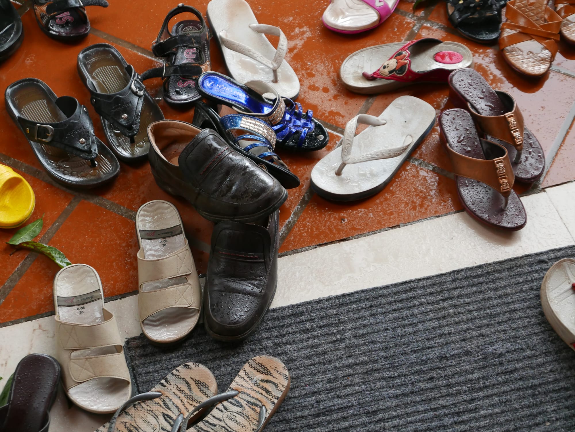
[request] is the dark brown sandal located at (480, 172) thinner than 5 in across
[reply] yes
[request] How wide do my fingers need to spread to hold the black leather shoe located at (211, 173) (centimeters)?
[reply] It measures about 10.3 cm.
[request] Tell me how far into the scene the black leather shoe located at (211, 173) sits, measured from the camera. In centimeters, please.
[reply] Approximately 86.7 cm.
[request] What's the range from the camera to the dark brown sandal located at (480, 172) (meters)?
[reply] 0.962 m, roughly.
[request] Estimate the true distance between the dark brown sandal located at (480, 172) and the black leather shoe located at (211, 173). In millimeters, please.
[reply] It's about 442 mm.
